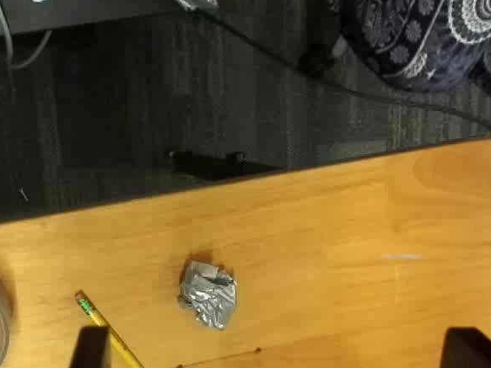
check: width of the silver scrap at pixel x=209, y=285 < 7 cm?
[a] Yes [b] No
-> a
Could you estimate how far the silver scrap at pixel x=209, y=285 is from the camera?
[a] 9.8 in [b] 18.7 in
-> b
